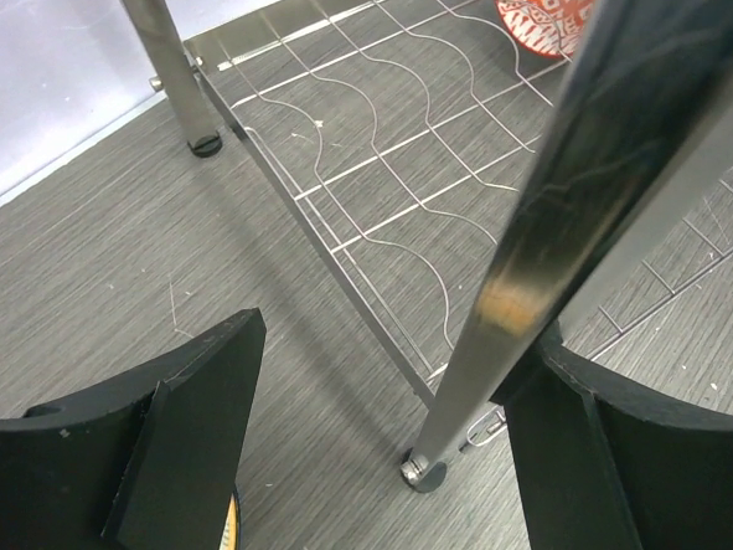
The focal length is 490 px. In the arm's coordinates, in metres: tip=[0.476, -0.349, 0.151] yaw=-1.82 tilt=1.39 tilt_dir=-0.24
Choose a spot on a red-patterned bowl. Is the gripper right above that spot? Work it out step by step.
Red-patterned bowl: pixel (546, 3)
Spot straight below the gripper: (382, 416)
Error right in the image ~ 0.115 m
Error up in the image ~ 0.277 m
Image right, in the arm's axes = (cos(yaw), sin(yaw)) = (cos(-1.82), sin(-1.82)) = (-0.247, -0.969)
Image up, in the arm's axes = (-sin(yaw), cos(yaw)) = (0.969, -0.247)
Move = error right * image right + error up * image up = 0.115 * (-0.247, -0.969) + 0.277 * (0.969, -0.247) = (0.240, -0.180) m
New position = tip + move = (0.476, -0.349) + (0.240, -0.180) = (0.716, -0.529) m
Length of the move = sqrt(0.240**2 + (-0.180)**2) = 0.300 m
Lined up (within 0.02 m)? 0.300 >= 0.02, so no
